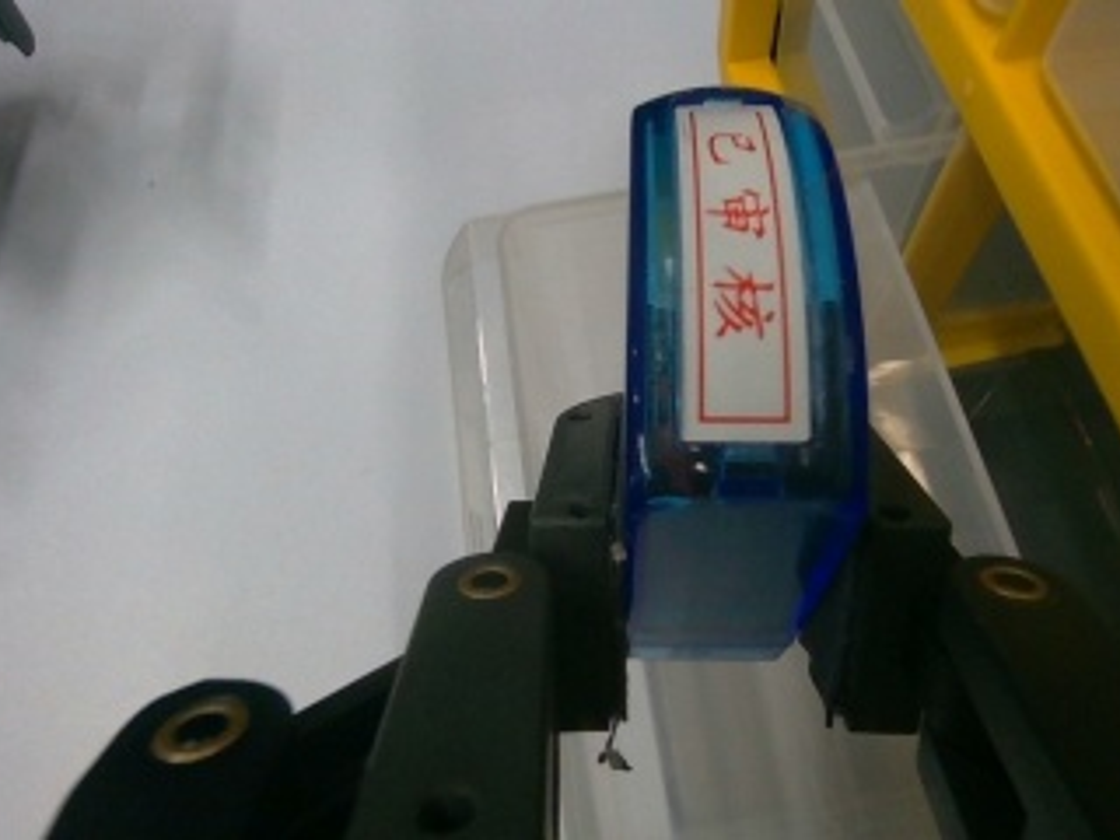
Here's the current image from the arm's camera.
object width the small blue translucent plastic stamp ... 2 centimetres.
